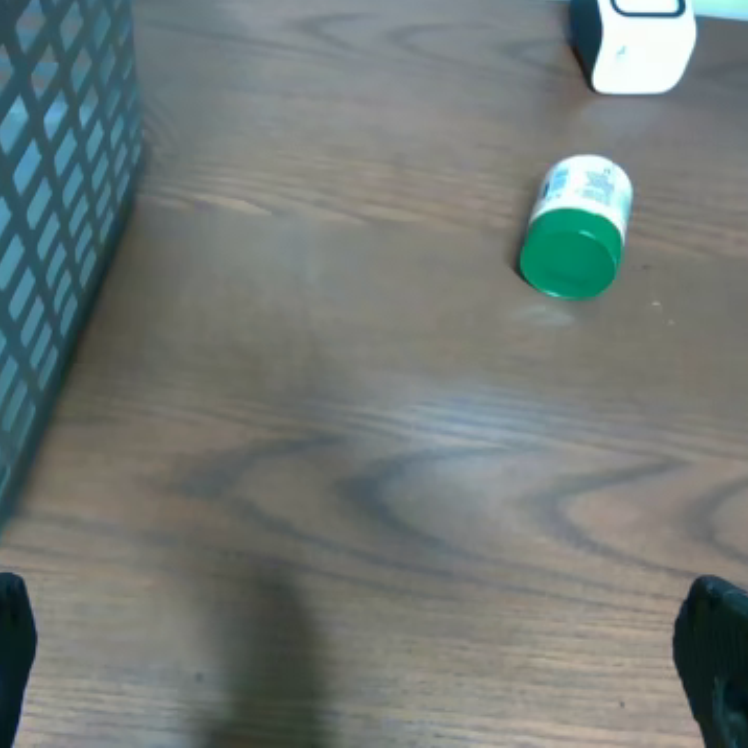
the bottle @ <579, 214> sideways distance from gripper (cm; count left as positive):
-15.2
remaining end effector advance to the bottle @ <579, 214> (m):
0.381
